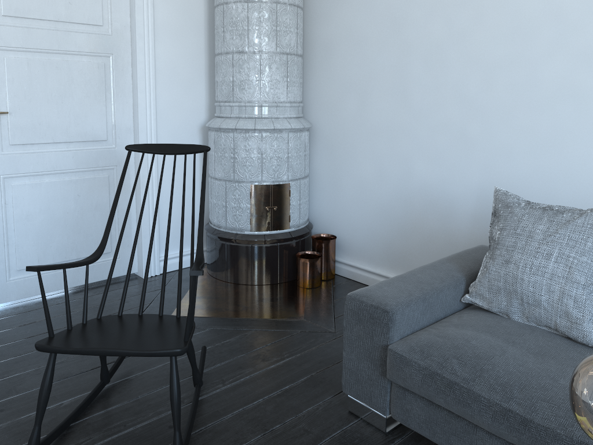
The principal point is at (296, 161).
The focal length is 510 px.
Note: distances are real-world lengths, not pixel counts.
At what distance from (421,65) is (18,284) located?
2.69m

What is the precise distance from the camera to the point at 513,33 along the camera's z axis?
2.55 meters

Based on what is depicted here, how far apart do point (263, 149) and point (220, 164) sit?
323mm

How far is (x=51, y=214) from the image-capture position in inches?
122

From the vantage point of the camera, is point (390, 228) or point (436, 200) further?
point (390, 228)

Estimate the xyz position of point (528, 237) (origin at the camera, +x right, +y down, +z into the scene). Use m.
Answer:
(0.88, 0.29, 1.93)

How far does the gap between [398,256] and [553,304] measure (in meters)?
1.42

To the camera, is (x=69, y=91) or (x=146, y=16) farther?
(x=146, y=16)

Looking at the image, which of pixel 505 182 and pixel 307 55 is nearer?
pixel 505 182

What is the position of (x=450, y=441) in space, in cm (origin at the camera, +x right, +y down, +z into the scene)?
(49, 90, 164)

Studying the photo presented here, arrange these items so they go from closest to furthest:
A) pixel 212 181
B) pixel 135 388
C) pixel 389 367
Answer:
pixel 389 367 → pixel 135 388 → pixel 212 181

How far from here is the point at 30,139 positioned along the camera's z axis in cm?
298

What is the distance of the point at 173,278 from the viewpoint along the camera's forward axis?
3.47 metres

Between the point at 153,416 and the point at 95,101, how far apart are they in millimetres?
1978

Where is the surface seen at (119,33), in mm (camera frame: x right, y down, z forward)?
(-1134, -822, 3268)

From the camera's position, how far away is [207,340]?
2576 millimetres

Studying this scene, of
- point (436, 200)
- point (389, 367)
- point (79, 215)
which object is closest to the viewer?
point (389, 367)

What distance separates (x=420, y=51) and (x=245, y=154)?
1.24m

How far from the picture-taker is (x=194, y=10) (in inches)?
140

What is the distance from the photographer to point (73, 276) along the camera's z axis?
3214mm

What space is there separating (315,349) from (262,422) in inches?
24.0

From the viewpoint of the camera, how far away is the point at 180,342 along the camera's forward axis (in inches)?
68.4

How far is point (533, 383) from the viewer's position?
153cm
